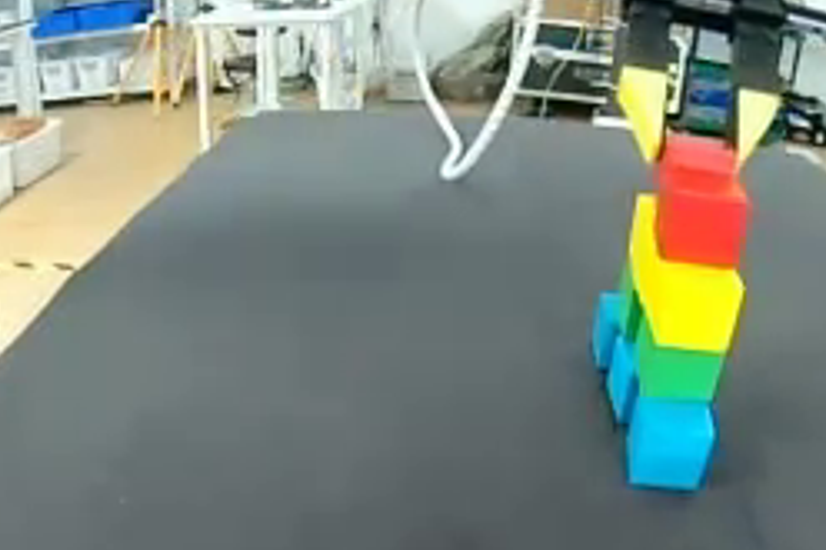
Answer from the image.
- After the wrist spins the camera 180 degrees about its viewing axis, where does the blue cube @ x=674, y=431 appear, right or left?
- left
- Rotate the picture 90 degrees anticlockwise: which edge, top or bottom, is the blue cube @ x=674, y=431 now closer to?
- top
